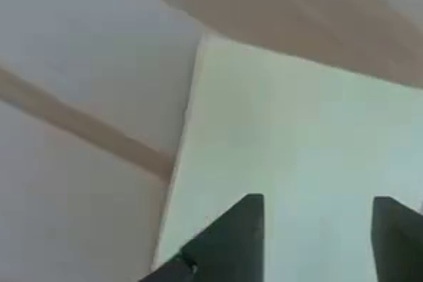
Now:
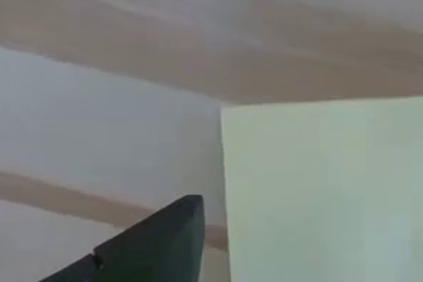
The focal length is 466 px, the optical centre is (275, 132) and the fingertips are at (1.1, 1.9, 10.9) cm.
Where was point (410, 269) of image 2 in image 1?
[339, 243]
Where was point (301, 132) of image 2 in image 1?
[277, 83]
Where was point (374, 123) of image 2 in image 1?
[348, 99]
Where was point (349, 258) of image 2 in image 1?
[289, 217]
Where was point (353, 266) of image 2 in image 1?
[291, 226]
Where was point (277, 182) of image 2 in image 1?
[240, 126]
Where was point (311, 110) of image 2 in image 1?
[292, 65]
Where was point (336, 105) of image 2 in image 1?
[323, 69]
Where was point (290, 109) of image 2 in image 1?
[272, 57]
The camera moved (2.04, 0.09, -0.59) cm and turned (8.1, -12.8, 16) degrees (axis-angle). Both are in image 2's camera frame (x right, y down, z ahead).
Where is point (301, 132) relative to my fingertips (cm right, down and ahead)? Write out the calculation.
Match in image 1: (277, 83)
Lens distortion: small
Corrected for the turn = (277, 83) rotated by (-8.1, 12.8, -16) degrees = (377, 135)
Disparity in x = 377 - 301 = 76 px
Pixels from centre = 377 - 275 = 102 px
Depth = (focal length · move right - pixels from centre · move ahead) / disparity = (466 · 2.04 - 102 · (-0.59)) / 76 = (950.64 - (-60.18)) / 76 = 1010.82 / 76 = 13.3 cm
Right of the camera = (x - centre x) · depth / focal length = (301 - 275) · 13.3 / 466 = 0.7 cm
Down from the camera = (y - centre y) · depth / focal length = (132 - 132) · 13.3 / 466 = 0.0 cm
Offset = (right, down, depth) - fingertips = (0.7, 0.0, 13.3) - (1.1, 1.9, 10.9) = (-0.4, -1.9, 2.4) cm
Would the fingertips close on that exact spot? no
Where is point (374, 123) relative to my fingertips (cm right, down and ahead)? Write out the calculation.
Match in image 1: (348, 99)
Lens distortion: small
Corrected for the turn = (348, 99) rotated by (-8.1, 12.8, -16) degrees = (455, 129)
Disparity in x = 455 - 374 = 81 px
Pixels from centre = 455 - 275 = 180 px
Depth = (focal length · move right - pixels from centre · move ahead) / disparity = (466 · 2.04 - 180 · (-0.59)) / 81 = (950.64 - (-106.2)) / 81 = 1056.84 / 81 = 13.0 cm
Right of the camera = (x - centre x) · depth / focal length = (374 - 275) · 13.0 / 466 = 2.8 cm
Down from the camera = (y - centre y) · depth / focal length = (123 - 132) · 13.0 / 466 = -0.3 cm
Offset = (right, down, depth) - fingertips = (2.8, -0.3, 13.0) - (1.1, 1.9, 10.9) = (1.7, -2.2, 2.1) cm
Would the fingertips close on that exact spot? no
